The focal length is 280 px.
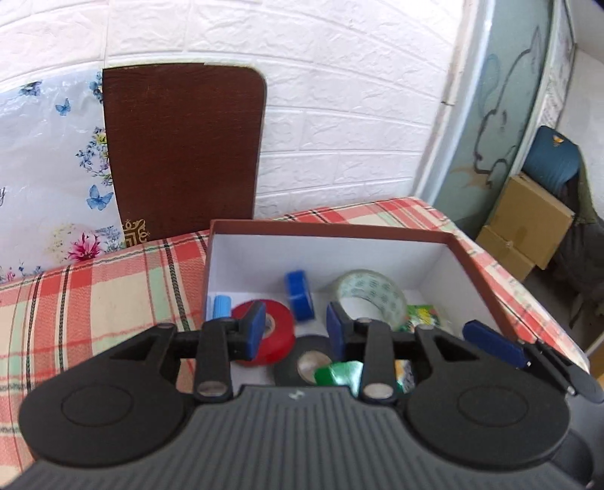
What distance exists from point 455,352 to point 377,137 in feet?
1.692

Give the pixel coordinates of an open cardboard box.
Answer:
(432, 271)

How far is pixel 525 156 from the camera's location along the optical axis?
1025 millimetres

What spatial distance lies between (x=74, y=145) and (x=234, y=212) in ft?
0.814

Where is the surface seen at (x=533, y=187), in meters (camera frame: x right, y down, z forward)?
(1.079, -0.250, 0.911)

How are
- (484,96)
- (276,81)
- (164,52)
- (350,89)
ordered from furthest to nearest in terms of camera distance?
(484,96) → (350,89) → (276,81) → (164,52)

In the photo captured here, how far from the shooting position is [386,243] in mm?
298

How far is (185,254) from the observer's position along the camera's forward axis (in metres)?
0.341

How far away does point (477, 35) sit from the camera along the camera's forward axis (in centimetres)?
43.0

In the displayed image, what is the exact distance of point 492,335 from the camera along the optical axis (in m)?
0.154

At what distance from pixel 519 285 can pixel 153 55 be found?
0.689 meters

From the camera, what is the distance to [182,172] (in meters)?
0.333

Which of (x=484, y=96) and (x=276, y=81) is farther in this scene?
(x=484, y=96)

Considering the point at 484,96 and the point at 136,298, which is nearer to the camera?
the point at 136,298

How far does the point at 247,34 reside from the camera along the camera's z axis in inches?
11.05

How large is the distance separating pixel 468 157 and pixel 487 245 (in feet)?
1.670

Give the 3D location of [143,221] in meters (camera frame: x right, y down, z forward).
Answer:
(-0.201, -0.029, 0.339)

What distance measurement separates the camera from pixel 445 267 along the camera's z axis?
313mm
